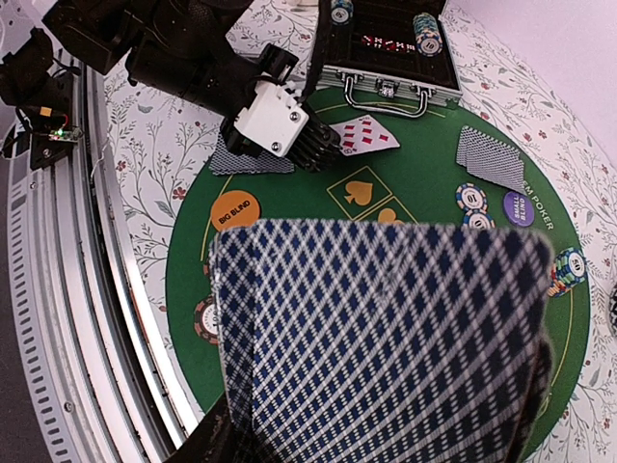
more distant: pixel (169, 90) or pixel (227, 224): pixel (227, 224)
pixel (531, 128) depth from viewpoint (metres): 0.401
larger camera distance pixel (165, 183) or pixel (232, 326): pixel (165, 183)
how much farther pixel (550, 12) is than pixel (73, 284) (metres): 0.099
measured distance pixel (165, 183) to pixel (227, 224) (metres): 0.091
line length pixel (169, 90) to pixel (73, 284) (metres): 0.218
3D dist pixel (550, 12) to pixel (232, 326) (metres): 0.666
